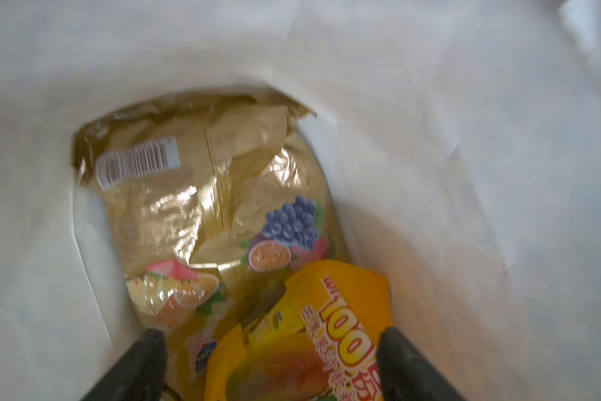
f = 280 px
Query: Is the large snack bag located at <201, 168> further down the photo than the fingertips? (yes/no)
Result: No
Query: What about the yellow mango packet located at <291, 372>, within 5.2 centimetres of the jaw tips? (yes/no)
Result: No
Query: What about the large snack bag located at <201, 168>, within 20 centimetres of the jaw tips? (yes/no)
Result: Yes
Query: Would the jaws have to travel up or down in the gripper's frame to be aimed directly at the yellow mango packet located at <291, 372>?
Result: Down
